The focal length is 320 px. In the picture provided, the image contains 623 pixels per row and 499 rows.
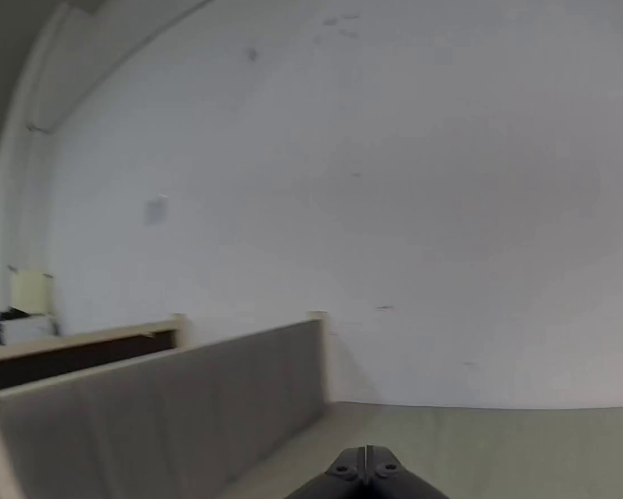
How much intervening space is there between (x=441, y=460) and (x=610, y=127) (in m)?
1.385

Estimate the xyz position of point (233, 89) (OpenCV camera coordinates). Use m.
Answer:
(-0.453, -0.909, 1.671)

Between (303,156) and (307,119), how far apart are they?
0.613ft

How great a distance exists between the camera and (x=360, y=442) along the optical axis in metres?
0.822

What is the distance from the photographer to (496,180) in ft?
3.434

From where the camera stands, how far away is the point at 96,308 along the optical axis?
85.42 inches

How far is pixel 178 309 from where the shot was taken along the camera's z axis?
1697 millimetres

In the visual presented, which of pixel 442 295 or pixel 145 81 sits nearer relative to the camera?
pixel 442 295

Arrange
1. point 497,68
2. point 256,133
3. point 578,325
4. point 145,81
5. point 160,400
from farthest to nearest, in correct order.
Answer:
point 145,81, point 256,133, point 497,68, point 578,325, point 160,400

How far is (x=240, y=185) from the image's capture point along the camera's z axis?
155.7 centimetres

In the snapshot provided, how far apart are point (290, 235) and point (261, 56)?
1.071 metres

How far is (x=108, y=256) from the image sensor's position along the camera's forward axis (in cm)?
209.7

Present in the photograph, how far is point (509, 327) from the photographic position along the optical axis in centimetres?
96.7

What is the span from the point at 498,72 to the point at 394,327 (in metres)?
1.160

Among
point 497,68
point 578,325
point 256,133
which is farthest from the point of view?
point 256,133

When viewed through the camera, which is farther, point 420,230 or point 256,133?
point 256,133

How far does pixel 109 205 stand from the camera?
2139mm

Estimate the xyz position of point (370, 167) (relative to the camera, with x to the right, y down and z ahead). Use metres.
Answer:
(0.229, -0.338, 1.270)

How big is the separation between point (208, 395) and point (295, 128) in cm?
119.7

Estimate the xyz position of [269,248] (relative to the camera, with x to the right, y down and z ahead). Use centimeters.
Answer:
(-18.8, -0.8, 144.5)

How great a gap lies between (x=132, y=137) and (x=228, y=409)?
2157mm

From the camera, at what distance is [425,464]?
649 millimetres

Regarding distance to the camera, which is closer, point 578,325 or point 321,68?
point 578,325
